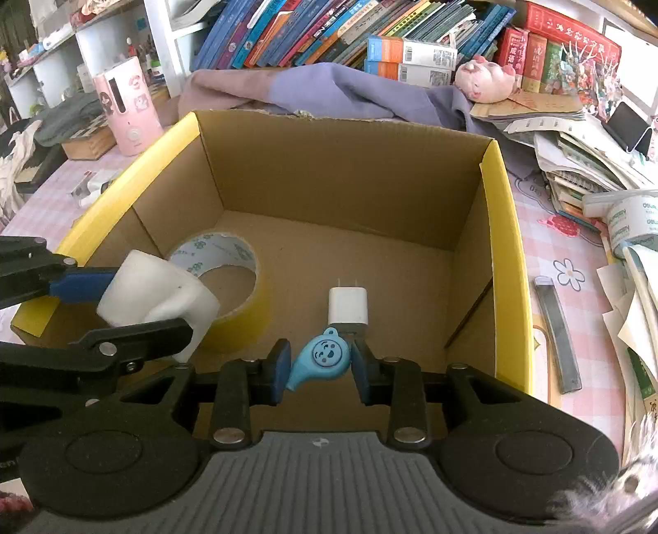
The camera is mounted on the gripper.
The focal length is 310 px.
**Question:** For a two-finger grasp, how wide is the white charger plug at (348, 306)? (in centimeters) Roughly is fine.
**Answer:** 3 cm.

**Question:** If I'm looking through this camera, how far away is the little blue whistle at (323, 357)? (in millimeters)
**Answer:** 131 mm.

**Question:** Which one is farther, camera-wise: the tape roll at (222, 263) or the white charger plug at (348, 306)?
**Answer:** The tape roll.

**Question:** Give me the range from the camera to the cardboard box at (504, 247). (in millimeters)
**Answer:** 125 mm.

